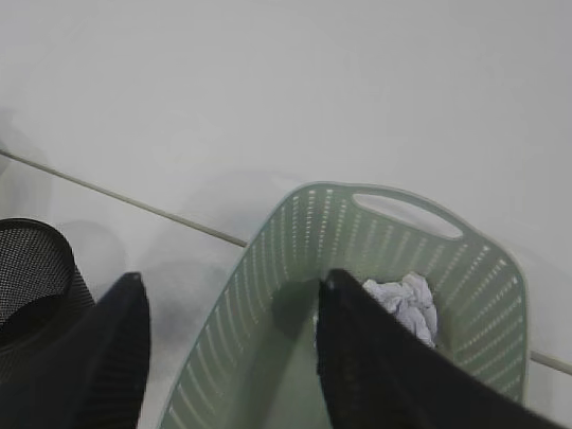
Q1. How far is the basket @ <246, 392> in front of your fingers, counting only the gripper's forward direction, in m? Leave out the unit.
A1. 0.151

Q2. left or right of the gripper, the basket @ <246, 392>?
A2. right

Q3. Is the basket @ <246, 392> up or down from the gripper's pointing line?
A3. down

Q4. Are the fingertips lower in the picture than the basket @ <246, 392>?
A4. no

